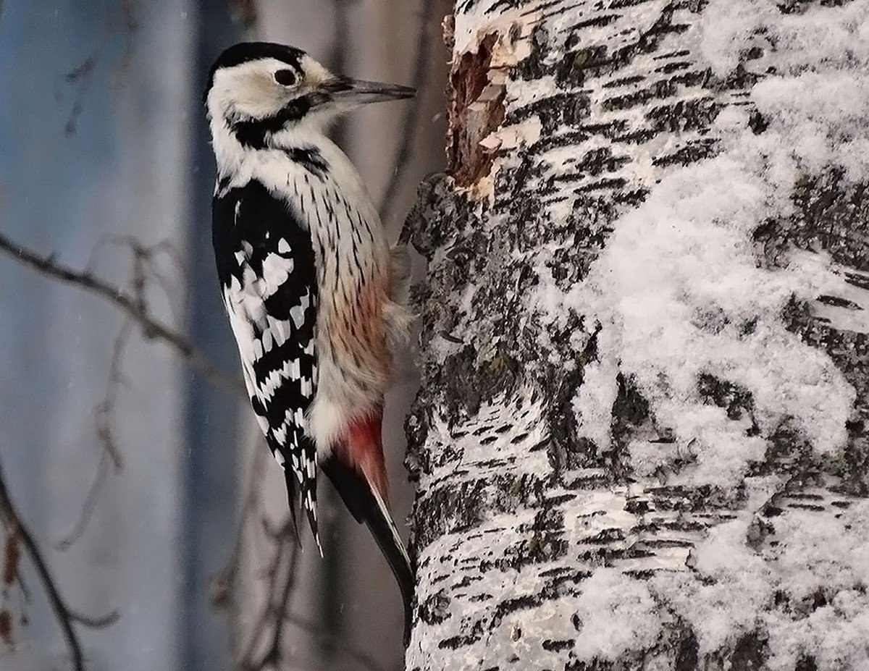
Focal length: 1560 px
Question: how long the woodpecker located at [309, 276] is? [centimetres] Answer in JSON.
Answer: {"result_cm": 23}

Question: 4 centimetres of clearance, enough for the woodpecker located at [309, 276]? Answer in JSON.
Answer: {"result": false}

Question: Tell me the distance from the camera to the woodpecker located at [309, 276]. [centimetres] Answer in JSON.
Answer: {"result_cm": 58}

